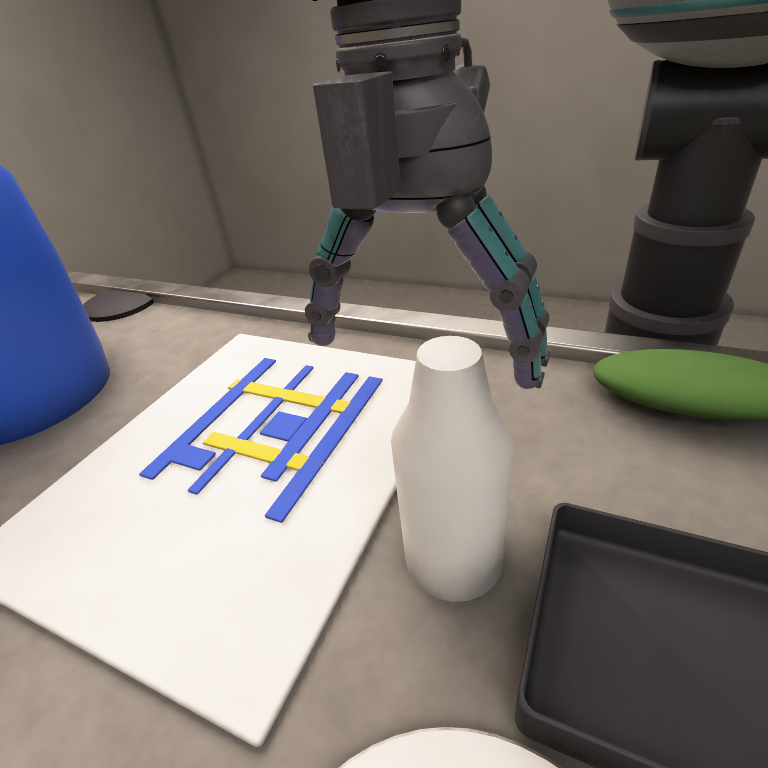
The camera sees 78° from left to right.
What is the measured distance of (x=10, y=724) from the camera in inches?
9.55

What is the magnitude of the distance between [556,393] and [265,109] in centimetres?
224.3

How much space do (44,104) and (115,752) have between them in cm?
223.8

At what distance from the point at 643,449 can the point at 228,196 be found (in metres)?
2.599

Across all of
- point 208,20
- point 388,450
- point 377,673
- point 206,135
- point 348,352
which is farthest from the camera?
point 206,135

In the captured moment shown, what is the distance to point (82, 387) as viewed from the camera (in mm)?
459

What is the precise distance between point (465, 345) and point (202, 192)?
2.663 m

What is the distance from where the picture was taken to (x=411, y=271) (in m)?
2.324

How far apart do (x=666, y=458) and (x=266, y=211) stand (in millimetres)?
2464

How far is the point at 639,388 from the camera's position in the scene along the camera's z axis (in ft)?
1.166

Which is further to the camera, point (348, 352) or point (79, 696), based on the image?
point (348, 352)

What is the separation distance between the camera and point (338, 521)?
31.7cm

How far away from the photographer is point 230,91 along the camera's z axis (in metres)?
2.161

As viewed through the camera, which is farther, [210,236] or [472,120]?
[210,236]

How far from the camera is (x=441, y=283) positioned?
2295mm

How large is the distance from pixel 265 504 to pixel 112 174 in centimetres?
222.7

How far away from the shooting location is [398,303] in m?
2.210

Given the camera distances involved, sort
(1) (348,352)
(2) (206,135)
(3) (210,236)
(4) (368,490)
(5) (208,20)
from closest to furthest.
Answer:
(4) (368,490) → (1) (348,352) → (5) (208,20) → (2) (206,135) → (3) (210,236)

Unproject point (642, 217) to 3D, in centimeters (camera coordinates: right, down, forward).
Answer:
(29.1, -18.8, 53.5)

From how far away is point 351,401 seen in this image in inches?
16.38

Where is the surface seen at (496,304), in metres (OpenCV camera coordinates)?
(0.039, -0.028, 0.165)

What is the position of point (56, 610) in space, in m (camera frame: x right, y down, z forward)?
(-0.197, 0.136, 0.285)

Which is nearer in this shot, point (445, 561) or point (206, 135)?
point (445, 561)
